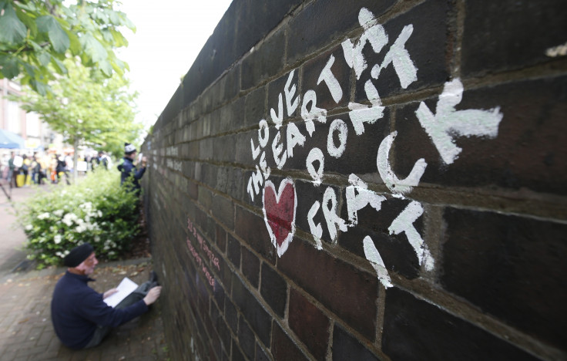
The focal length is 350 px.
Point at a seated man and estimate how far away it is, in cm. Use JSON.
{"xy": [90, 305], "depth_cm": 274.9}
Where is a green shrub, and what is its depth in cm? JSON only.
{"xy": [80, 219], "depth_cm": 426.2}
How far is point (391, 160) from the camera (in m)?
0.736
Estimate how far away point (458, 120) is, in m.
0.661
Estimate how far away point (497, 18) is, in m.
0.633
